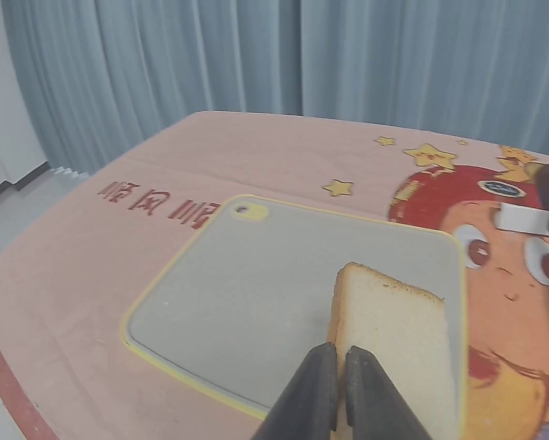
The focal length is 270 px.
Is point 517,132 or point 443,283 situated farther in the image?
point 517,132

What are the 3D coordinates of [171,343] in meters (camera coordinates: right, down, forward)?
(-0.080, 0.091, 0.196)

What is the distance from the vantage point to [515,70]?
0.552m

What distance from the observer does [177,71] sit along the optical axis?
119.2cm

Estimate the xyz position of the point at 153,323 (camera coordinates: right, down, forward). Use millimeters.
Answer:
(-100, 82, 211)

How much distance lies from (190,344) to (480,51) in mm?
992

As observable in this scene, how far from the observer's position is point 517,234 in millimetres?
209

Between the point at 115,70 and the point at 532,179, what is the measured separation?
1.881m

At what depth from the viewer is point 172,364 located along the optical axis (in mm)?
183

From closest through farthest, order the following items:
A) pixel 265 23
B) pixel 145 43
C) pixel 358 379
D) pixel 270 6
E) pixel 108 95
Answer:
pixel 358 379 → pixel 270 6 → pixel 265 23 → pixel 145 43 → pixel 108 95

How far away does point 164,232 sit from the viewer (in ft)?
0.986

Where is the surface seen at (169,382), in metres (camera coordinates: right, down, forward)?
(-0.078, 0.112, 0.175)

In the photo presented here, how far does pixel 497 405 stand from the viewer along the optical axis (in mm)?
114

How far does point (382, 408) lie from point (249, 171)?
0.339m

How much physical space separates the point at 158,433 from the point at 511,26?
3.591 ft

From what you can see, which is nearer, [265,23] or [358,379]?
[358,379]

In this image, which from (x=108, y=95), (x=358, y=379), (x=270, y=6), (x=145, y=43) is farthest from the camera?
(x=108, y=95)

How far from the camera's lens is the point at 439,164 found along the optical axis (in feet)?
1.087

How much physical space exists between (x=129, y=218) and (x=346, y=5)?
88.9cm

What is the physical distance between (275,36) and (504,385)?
1068 mm

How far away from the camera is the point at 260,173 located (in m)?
0.366

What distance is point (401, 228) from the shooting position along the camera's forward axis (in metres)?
0.244

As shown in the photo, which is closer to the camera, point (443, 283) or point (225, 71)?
point (443, 283)
